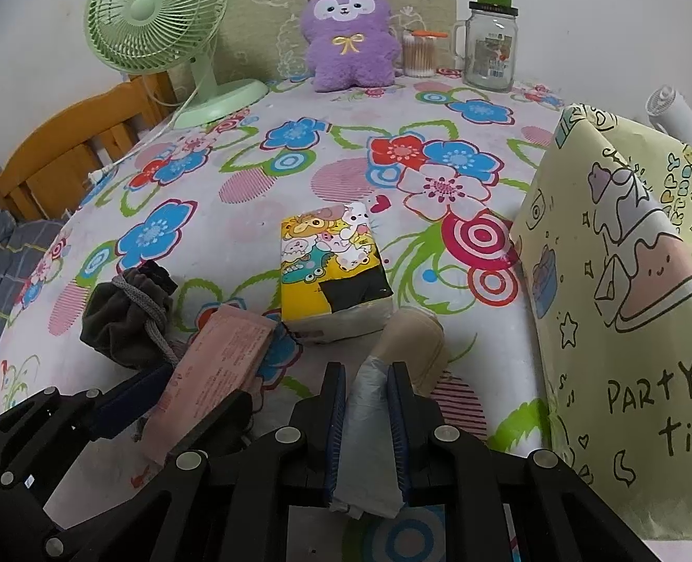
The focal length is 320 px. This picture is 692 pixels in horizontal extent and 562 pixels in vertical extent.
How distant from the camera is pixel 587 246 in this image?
88 mm

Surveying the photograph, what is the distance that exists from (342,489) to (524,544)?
0.071 m

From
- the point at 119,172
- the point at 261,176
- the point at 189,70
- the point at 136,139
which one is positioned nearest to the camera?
the point at 261,176

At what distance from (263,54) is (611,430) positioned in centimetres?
67.9

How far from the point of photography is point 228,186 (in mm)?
270

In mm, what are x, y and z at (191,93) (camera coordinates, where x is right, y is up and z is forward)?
(-332, 397, 541)

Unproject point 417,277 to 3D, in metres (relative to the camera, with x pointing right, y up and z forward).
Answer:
(0.040, 0.002, 0.177)

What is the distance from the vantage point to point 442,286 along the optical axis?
6.76 inches

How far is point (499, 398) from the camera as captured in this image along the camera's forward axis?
12.7 cm

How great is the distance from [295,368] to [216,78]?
2.063 ft

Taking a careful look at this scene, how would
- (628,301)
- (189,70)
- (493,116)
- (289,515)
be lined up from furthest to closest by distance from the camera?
(189,70)
(493,116)
(289,515)
(628,301)

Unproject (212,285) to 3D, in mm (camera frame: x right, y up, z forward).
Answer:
(-86, -2, 194)

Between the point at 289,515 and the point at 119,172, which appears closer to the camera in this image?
the point at 289,515

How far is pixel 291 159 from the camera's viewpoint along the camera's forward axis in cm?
28.4

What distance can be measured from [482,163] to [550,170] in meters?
0.145

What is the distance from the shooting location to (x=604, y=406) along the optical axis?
70 mm

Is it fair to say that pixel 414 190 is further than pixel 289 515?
Yes

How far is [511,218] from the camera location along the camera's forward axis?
0.657 ft

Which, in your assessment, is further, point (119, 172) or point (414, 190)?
point (119, 172)

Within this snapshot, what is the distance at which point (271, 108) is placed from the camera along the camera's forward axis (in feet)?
1.315

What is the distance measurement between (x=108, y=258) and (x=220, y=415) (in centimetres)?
22.3

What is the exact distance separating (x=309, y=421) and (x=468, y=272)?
5.02 inches

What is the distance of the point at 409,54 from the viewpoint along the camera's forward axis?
412mm
